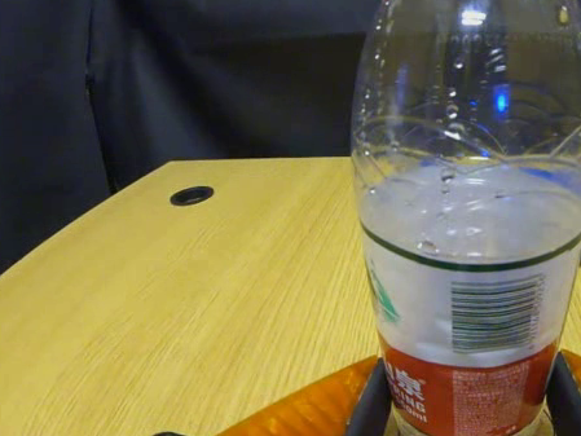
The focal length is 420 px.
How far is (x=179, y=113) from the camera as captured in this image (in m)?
0.66

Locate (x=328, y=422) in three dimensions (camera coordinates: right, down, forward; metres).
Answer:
(0.005, 0.067, 0.109)

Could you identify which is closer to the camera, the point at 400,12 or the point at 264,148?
the point at 400,12

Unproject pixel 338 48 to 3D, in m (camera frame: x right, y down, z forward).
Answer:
(0.046, -0.246, 0.498)

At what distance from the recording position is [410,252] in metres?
0.09

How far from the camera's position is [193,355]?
23.5 cm

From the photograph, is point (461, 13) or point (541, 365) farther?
point (541, 365)

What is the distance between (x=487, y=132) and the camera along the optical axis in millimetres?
74

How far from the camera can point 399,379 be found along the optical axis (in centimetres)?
11.8

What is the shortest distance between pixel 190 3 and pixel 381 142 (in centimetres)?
58.5

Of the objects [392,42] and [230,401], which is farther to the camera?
[230,401]

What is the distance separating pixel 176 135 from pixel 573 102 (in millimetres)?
678

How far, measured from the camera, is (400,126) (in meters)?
0.08

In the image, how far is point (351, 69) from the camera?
1.676ft

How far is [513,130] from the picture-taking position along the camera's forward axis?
7.2 centimetres

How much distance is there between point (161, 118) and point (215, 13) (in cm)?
22.1

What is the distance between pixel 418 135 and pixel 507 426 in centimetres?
11.2

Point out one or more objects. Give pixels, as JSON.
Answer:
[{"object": "clear water bottle", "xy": [474, 149]}]
